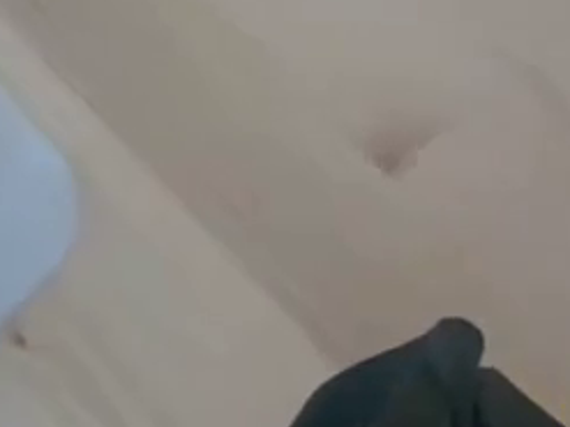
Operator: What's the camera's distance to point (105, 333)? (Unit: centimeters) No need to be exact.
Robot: 22 centimeters
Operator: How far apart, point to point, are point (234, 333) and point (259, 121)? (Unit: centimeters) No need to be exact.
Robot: 6 centimeters
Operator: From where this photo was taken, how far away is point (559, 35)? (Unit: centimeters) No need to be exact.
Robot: 19 centimeters
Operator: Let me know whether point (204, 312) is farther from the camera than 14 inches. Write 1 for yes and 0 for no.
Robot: 0
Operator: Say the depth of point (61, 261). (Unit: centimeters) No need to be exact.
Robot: 23 centimeters
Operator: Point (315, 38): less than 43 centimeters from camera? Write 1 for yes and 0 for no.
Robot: 1
